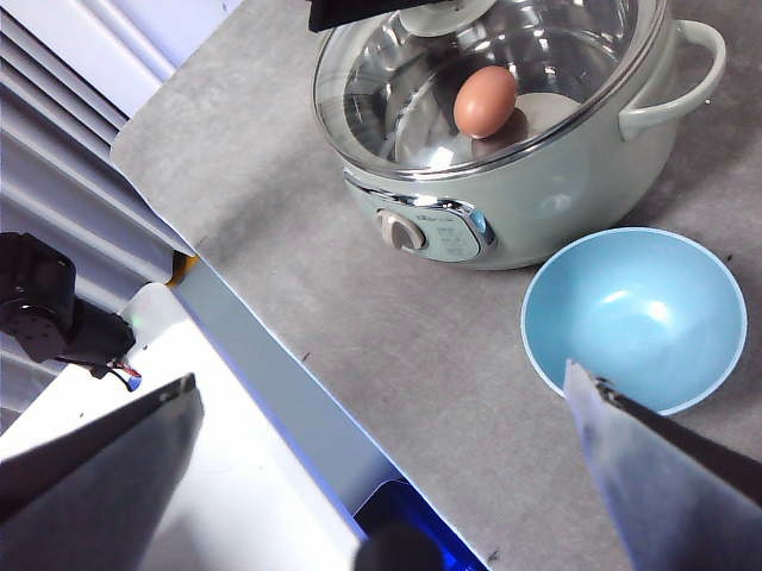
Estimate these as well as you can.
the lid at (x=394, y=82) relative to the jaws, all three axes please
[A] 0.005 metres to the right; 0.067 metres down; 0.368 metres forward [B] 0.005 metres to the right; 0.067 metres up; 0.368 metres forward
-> B
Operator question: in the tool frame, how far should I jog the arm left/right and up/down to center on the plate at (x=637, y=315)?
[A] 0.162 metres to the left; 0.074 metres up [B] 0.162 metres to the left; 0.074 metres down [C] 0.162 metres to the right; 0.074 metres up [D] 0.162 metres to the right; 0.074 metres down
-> D
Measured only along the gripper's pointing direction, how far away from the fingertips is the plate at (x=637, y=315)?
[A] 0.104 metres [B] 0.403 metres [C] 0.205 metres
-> C
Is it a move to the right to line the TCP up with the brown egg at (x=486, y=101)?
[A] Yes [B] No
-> A
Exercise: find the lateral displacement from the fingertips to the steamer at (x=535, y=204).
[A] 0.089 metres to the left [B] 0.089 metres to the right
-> B
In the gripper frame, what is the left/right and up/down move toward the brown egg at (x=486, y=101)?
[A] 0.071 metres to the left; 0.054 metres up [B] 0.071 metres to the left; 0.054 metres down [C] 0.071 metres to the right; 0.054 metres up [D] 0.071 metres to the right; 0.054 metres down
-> C
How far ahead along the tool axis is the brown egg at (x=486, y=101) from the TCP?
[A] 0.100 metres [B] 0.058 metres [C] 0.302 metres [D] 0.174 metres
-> C
